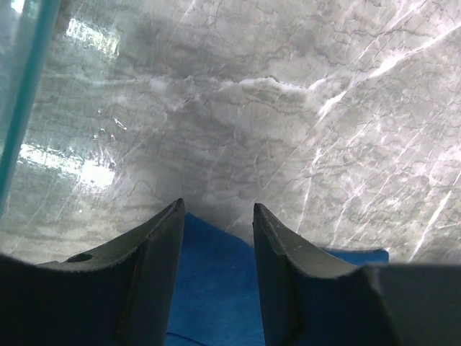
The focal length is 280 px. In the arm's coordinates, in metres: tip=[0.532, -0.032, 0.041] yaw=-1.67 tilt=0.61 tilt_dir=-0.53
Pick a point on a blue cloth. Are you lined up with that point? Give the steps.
Blue cloth: at (215, 306)
Spot straight below the gripper: (209, 191)
Error right in the picture ≈ 0.003 m
Error up in the picture ≈ -0.090 m
Picture right, in the arm's axes = (cos(yaw), sin(yaw)) = (cos(-1.67), sin(-1.67)) = (-0.099, -0.995)
Picture up, in the arm's axes = (-sin(yaw), cos(yaw)) = (0.995, -0.099)
Move = error right × picture right + error up × picture up = 0.003 × (-0.099, -0.995) + (-0.090) × (0.995, -0.099) = (-0.090, 0.006) m
Target = tip + move = (0.532, -0.032) + (-0.090, 0.006) = (0.442, -0.026) m
Length of the move = √((-0.090)² + 0.006²) = 0.090 m
Lined up (within 0.02 m)? 0.090 ≥ 0.02, so no
